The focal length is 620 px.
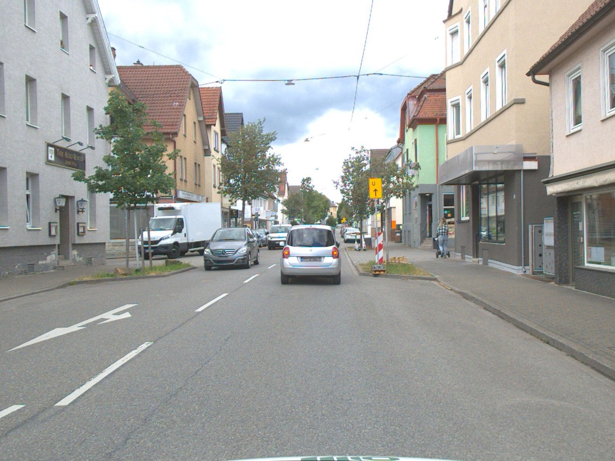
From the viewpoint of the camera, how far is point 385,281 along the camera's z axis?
1771cm

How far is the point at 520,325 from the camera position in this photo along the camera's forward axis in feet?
32.3

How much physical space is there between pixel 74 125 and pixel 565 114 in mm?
18557

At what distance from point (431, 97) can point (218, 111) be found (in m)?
22.8

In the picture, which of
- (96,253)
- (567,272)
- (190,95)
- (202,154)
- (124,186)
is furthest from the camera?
(202,154)

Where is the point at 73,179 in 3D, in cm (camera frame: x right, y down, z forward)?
(-923, -193, 2462)

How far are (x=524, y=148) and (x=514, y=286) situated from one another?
17.2ft

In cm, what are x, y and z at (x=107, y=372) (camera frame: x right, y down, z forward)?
(-207, 141, 647)

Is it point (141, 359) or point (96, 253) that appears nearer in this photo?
point (141, 359)

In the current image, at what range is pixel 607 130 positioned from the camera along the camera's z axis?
1216 cm

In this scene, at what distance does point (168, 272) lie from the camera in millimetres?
21198

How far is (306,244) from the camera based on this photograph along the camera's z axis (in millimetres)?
16172

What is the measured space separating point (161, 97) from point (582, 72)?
33566mm

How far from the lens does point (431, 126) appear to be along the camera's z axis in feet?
130

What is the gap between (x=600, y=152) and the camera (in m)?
12.5

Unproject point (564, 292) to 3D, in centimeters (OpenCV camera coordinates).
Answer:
(544, 125, 1305)

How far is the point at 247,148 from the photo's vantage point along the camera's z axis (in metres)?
44.0

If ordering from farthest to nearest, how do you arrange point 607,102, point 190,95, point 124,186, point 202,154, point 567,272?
point 202,154
point 190,95
point 124,186
point 567,272
point 607,102

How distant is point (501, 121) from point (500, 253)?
13.4 feet

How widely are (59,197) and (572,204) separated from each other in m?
17.6

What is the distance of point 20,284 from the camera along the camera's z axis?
1774 cm

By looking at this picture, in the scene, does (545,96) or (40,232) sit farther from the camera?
(40,232)

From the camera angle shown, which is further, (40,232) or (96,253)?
(96,253)
